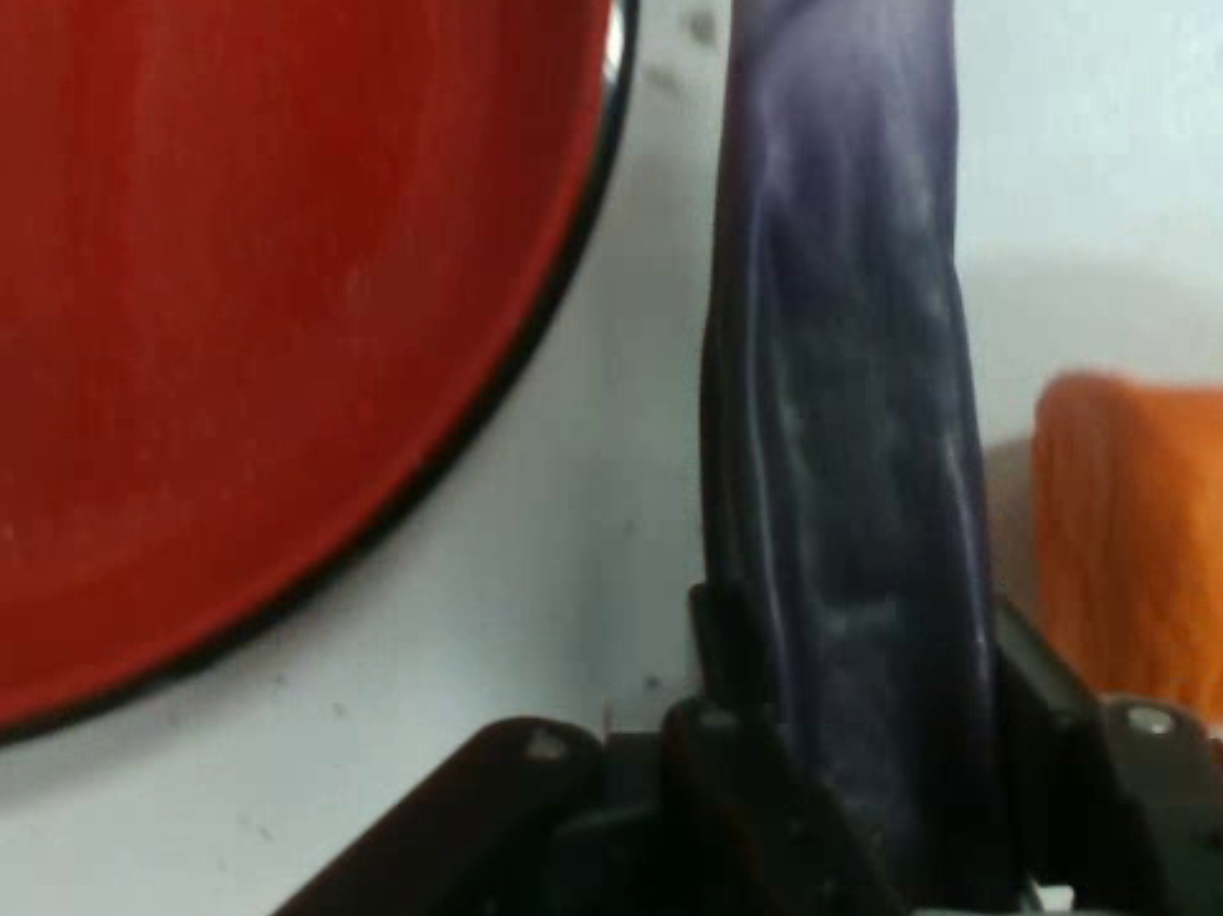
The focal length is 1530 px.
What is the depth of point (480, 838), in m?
0.118
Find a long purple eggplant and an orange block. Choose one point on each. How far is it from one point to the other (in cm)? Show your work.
Long purple eggplant: pixel (841, 348), depth: about 16.5 cm
Orange block: pixel (1221, 539), depth: about 19.4 cm
Gap in the image plane: about 5.7 cm
Depth gap = 19.4 - 16.5 = 2.9 cm
Total distance = sqrt(gap in the image plane^2 + depth gap^2) = sqrt(5.7^2 + 2.9^2) = 6.4 cm
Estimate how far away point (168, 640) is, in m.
0.215
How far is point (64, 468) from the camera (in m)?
0.258
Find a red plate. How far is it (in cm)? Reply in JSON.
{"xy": [143, 247], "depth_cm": 26.4}
